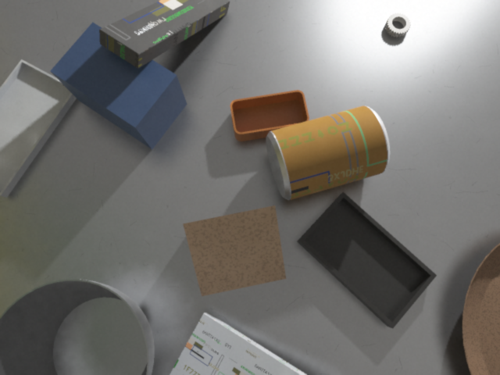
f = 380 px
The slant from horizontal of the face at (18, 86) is 0 degrees.
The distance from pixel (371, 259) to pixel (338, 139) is 13.8 cm.
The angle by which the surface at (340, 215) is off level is 0 degrees.
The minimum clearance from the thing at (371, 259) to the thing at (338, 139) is 1.0 cm.
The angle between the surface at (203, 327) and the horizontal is 13 degrees.
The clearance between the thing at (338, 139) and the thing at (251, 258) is 1.6 cm.
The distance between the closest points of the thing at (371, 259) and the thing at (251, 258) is 2.0 cm.
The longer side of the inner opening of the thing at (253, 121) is 8.0 cm.
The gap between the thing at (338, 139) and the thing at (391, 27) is 13.0 cm.
